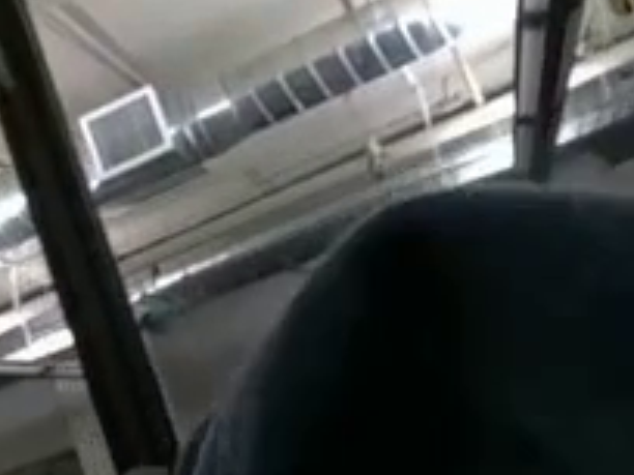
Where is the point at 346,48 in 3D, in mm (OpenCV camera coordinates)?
(86, -708, 3983)

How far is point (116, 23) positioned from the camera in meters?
3.52

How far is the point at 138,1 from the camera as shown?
3.48 m

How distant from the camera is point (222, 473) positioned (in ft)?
0.29

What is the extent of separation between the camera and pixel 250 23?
387.6 centimetres

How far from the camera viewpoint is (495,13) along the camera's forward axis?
13.778ft

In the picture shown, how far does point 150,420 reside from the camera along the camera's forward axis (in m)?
0.60

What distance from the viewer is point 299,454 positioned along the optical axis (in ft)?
0.29

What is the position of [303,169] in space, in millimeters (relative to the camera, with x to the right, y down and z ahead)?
(-88, -312, 4815)

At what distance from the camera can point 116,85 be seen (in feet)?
12.71

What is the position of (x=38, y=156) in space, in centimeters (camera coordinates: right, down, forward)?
(-17.7, -5.3, 62.8)

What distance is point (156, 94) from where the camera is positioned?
3.96m
